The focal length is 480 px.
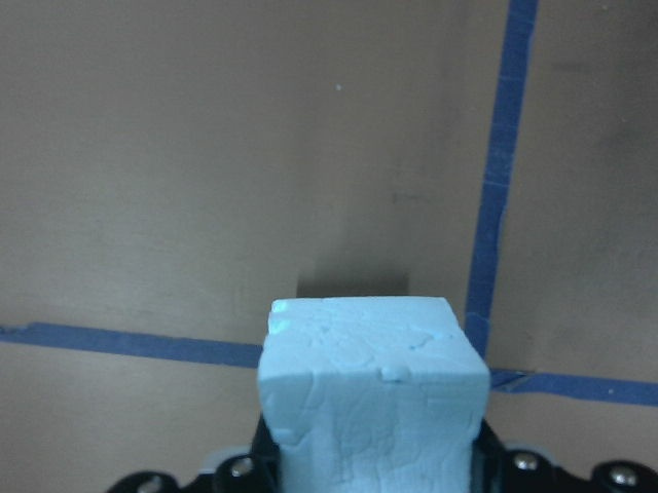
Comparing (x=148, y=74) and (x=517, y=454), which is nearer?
(x=517, y=454)

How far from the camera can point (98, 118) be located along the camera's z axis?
17.3cm

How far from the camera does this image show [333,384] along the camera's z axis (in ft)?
0.392

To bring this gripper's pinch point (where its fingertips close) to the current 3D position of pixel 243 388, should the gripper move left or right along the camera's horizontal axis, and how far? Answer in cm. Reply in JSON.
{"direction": "left", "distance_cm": 4.7}

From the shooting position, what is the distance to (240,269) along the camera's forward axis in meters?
0.183

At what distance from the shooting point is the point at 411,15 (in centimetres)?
16.4

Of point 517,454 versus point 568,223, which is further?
point 568,223

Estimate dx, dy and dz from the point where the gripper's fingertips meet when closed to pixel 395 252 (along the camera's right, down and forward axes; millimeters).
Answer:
(12, -56, 21)

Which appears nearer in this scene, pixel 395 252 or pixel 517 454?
pixel 517 454

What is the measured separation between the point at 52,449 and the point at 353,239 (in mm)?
154

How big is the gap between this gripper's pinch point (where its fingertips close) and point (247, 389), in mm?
56

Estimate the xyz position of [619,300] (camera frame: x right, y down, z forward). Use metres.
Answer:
(0.111, 0.021, 0.183)

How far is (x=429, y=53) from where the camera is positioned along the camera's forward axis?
0.167 meters

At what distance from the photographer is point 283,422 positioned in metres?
0.122

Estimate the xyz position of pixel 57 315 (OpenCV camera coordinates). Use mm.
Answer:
(-108, 27, 188)

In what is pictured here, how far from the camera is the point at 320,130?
0.172 metres

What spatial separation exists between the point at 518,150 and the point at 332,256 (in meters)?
0.078

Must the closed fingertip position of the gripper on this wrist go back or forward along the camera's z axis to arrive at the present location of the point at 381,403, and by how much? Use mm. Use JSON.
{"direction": "back", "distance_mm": 40}

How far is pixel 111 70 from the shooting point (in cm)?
16.9

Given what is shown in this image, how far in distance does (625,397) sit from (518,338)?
0.051 m

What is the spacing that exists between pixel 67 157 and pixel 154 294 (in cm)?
6.0

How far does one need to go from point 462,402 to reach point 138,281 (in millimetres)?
127

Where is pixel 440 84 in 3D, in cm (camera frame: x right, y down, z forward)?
(3.9, -5.7, 16.9)

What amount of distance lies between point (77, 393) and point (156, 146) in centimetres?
10.6

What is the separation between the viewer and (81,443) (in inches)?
7.81
